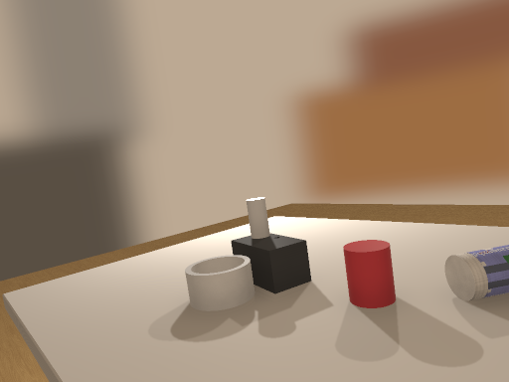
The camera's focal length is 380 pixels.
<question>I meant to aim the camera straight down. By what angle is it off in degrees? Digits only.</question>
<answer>85</answer>
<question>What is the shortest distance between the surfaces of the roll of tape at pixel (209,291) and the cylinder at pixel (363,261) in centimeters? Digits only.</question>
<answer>13.1</answer>
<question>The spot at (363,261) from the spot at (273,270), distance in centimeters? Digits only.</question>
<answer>13.5</answer>
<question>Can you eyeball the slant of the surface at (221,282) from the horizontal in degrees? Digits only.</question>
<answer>90</answer>
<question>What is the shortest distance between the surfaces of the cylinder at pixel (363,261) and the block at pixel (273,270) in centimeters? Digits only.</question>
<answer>8.3</answer>
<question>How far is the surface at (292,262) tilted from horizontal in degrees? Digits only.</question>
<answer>90</answer>
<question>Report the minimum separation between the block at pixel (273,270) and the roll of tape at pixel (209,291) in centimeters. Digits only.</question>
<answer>1.0</answer>
